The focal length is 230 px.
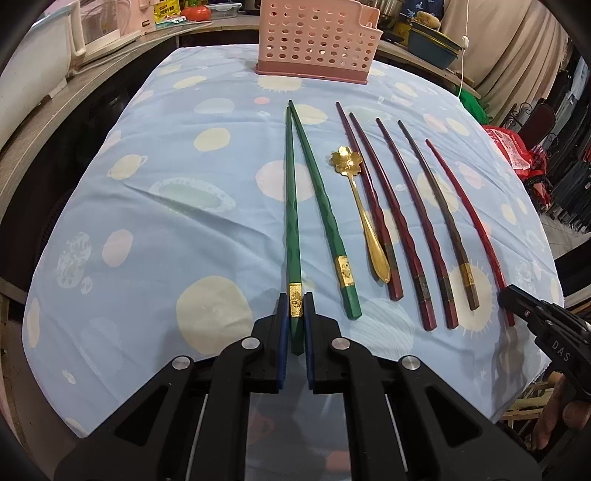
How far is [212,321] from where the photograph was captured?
116 mm

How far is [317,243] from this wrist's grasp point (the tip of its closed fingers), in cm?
4.0

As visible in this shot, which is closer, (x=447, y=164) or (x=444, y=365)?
(x=444, y=365)

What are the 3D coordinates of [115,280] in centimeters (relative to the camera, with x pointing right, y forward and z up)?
(-12.1, 11.6, -2.7)

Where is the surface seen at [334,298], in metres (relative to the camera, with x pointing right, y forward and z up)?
(0.023, 0.132, -0.035)

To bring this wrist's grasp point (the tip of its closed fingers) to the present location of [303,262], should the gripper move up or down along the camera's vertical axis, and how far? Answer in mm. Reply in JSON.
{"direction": "up", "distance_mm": 21}

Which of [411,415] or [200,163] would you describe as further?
[200,163]

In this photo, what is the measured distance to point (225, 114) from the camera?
209 mm

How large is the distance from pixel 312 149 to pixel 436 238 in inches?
5.28

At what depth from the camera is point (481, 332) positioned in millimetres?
128

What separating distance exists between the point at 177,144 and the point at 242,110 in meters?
0.082

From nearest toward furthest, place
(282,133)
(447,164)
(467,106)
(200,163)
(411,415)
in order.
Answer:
1. (411,415)
2. (200,163)
3. (282,133)
4. (447,164)
5. (467,106)

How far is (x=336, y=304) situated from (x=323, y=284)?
1.5cm

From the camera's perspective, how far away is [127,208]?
0.142 meters

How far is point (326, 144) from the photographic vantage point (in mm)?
200

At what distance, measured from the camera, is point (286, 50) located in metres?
0.244

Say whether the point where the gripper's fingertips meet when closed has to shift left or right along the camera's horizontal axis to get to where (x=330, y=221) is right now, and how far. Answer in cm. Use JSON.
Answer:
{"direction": "right", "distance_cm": 2.4}

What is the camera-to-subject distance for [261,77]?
266 mm

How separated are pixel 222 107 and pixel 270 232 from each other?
0.572ft

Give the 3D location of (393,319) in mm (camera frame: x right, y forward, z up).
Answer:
(62, 129, -51)

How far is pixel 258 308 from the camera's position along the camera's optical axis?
0.124 meters

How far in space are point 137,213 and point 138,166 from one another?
0.057m

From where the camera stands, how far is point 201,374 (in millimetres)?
62

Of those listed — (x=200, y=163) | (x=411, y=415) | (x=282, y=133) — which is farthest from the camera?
(x=282, y=133)

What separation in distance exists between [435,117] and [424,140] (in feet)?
0.371

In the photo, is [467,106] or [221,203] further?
[467,106]

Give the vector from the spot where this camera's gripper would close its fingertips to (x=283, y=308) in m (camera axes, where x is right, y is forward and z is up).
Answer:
(-0.005, -0.028, 0.003)
